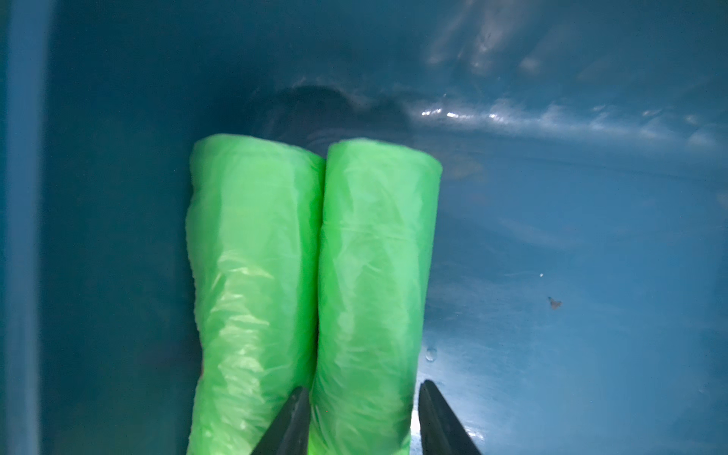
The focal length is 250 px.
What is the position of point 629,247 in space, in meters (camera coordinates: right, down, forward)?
(0.123, 0.001, 0.115)

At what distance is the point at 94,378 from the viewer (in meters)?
0.07

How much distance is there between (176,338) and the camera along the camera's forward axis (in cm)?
9.3

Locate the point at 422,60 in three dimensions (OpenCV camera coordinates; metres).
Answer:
(0.022, -0.059, 0.087)

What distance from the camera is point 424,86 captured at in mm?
99

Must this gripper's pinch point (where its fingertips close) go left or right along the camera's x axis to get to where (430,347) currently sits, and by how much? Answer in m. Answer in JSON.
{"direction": "right", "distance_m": 0.034}

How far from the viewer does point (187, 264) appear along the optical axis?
0.305ft

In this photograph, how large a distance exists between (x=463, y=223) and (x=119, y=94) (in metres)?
0.12

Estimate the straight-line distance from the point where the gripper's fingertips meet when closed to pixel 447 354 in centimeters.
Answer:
5.0

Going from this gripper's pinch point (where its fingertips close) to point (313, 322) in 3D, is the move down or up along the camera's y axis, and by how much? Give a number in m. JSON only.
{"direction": "up", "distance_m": 0.025}

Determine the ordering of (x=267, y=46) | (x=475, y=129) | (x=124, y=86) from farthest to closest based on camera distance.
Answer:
(x=475, y=129) > (x=267, y=46) > (x=124, y=86)

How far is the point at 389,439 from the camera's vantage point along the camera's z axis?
7.8 cm

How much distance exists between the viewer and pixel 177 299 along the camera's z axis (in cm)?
9.1

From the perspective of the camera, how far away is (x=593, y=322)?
0.392 feet

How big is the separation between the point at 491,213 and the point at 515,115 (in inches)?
1.52

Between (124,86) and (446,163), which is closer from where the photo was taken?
(124,86)

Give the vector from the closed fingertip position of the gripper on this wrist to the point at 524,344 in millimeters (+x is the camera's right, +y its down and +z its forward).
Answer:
(78, -6, 26)

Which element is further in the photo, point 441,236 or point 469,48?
point 441,236

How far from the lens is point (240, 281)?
81mm

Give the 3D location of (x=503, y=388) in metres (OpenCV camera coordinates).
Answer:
(0.070, 0.065, 0.123)

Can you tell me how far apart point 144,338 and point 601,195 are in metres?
0.18

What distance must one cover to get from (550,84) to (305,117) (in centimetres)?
9.3

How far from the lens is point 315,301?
3.46 inches

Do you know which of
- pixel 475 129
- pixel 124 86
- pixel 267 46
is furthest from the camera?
pixel 475 129

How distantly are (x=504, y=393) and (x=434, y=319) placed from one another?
5.0 centimetres

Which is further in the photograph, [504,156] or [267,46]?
[504,156]

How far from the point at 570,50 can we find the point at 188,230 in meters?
0.13
